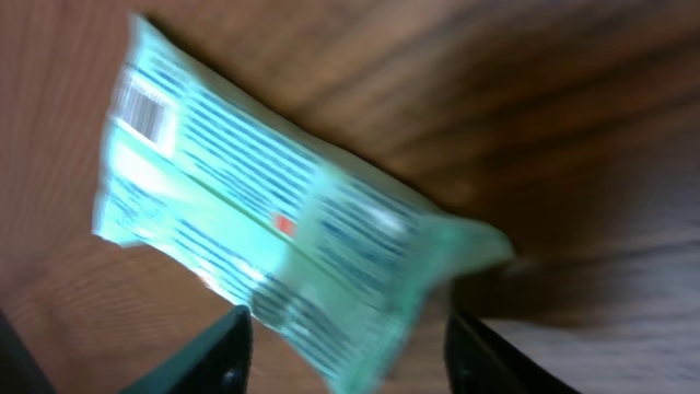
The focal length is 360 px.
Please indicate whether the teal wipes packet is to the left or right of the robot's gripper in the image.
A) right
B) left
Answer: B) left
Is the barcode too far for the gripper's fingertips, given they can travel 5 in at most?
A) No
B) Yes
Answer: A) No
With the teal wipes packet as the fixed target, is the barcode moved down or up in the image?
A) down
B) up
Answer: A) down
